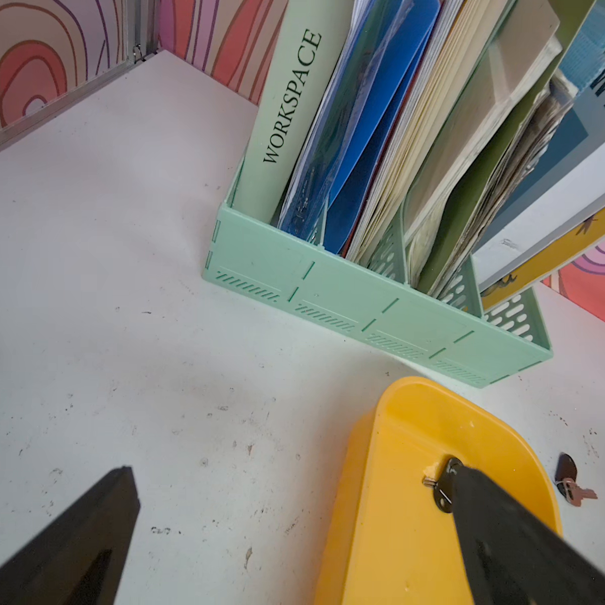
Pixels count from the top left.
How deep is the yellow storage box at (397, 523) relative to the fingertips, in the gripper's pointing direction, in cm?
Approximately 10.3 centimetres
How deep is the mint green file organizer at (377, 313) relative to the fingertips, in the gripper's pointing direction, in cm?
Approximately 20.8 centimetres
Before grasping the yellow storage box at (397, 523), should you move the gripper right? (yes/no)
Yes
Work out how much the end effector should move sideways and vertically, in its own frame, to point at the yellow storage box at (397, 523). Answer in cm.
Right: 8.4 centimetres, down: 18.6 centimetres
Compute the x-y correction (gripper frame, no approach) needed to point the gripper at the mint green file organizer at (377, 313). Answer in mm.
Right: 78 millimetres, down: 64 millimetres
